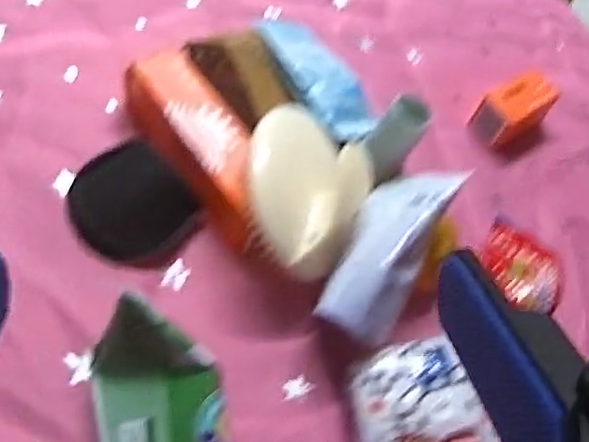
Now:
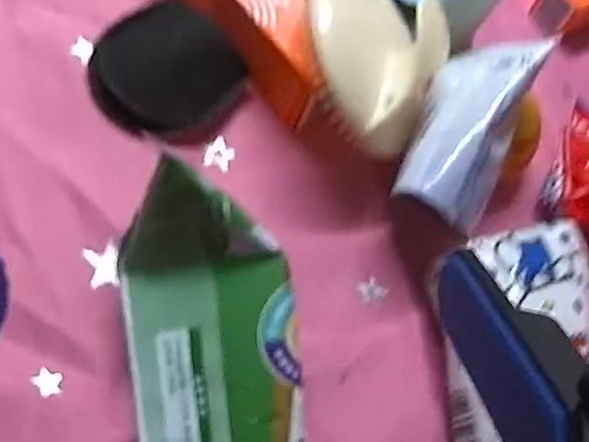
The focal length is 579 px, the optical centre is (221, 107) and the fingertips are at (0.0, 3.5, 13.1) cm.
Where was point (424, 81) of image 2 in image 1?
[349, 213]
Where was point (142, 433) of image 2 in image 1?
out of view
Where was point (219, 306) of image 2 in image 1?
[168, 404]
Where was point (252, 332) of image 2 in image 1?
[190, 427]
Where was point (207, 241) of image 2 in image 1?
[157, 357]
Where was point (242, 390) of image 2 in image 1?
out of view
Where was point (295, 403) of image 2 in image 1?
out of view
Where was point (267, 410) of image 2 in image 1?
out of view
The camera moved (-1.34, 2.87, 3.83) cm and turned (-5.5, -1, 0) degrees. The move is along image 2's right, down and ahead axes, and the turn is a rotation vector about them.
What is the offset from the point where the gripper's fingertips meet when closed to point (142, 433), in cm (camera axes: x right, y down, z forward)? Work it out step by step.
Match in image 1: out of view, so can't triangulate
Depth ~ 12.2 cm
Right of the camera ~ -1.9 cm
Down from the camera ~ 7.8 cm
Offset = (right, down, depth) - fingertips = (-1.9, 7.8, 12.2) - (0.0, 3.5, 13.1) = (-1.9, 4.3, -0.9) cm
If I closed now, would that point be between the fingertips? no
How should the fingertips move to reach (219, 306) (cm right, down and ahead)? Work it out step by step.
Match in image 1: (168, 404)
Lens distortion: too large to triangulate
Depth ~ 12.9 cm
Right of the camera ~ 0.0 cm
Down from the camera ~ 4.6 cm
Offset = (right, down, depth) - fingertips = (0.0, 4.6, 12.9) - (0.0, 3.5, 13.1) = (0.0, 1.1, -0.2) cm
If I closed now, would that point be between the fingertips? maybe
